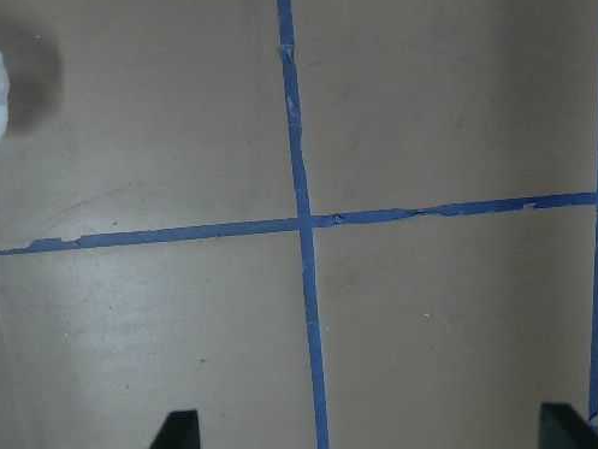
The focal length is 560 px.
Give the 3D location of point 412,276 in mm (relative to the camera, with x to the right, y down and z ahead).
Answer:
(91, 42, 449)

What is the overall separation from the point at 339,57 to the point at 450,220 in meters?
0.153

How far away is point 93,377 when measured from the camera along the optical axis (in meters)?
0.472

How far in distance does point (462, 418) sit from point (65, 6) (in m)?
0.452

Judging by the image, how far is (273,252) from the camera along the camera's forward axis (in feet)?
1.462

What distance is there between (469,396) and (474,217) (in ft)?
0.517

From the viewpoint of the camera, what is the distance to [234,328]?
1.514 feet

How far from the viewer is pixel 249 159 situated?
429mm

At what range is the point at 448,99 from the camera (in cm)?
41.7

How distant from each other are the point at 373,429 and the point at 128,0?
1.288 feet

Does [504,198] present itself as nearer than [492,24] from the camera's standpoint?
No

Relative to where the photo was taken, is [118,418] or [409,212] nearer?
[409,212]

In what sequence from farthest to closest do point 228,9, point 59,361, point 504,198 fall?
point 59,361, point 504,198, point 228,9

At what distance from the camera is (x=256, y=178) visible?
17.01 inches

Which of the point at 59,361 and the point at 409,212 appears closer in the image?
the point at 409,212

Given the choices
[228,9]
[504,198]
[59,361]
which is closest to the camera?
[228,9]

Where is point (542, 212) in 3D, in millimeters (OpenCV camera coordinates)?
(193, -10, 437)

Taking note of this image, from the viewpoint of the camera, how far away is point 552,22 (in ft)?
1.322

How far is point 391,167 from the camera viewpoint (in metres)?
0.429

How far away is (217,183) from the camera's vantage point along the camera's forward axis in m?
0.433

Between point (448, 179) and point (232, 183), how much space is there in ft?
0.548

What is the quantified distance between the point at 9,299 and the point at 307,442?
27.2 centimetres

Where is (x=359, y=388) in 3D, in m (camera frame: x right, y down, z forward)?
(0.051, 0.138, 0.473)
